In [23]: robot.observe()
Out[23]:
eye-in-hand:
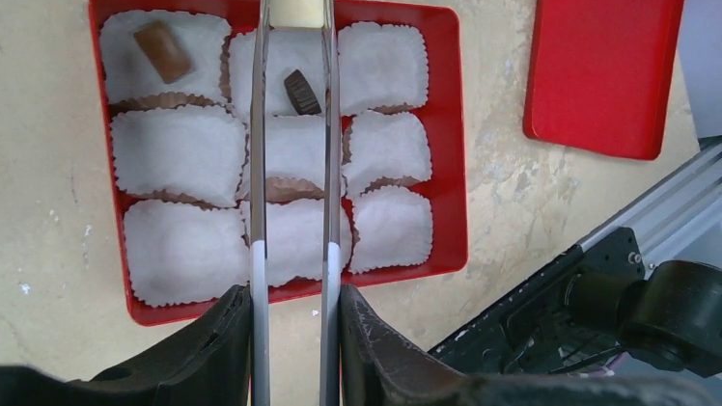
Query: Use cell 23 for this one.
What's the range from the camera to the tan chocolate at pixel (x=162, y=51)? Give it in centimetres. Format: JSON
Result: {"value_cm": 27.7}
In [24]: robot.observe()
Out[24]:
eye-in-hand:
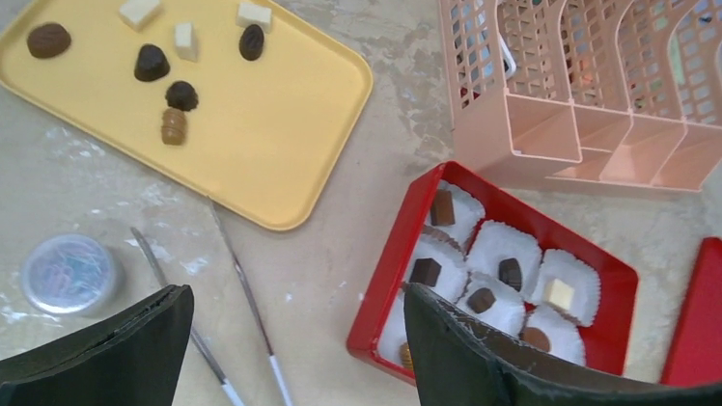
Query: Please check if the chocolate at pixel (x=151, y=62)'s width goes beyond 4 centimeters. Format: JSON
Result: {"value": false}
